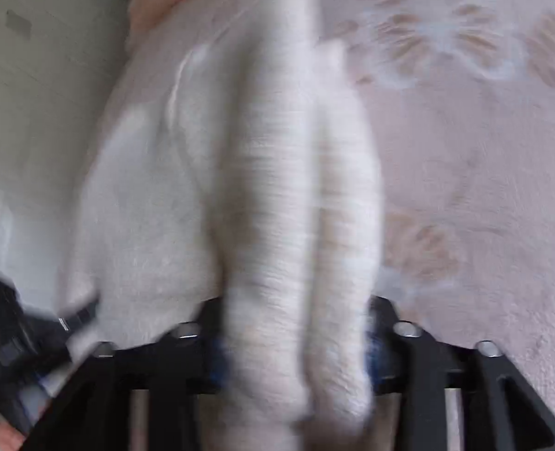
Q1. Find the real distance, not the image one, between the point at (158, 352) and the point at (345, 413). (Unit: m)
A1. Around 0.06 meters, point to point.

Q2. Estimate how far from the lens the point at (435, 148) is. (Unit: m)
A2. Approximately 0.14 meters.

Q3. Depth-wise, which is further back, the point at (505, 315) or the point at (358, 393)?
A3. It would be the point at (505, 315).

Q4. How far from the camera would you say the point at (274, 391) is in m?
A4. About 0.07 meters.

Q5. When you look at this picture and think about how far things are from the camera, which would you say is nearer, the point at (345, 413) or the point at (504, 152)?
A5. Looks like the point at (345, 413).

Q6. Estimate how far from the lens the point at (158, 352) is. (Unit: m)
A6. 0.07 meters.

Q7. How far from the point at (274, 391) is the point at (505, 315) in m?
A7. Looks like 0.11 meters.

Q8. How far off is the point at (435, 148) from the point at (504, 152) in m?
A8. About 0.04 meters apart.

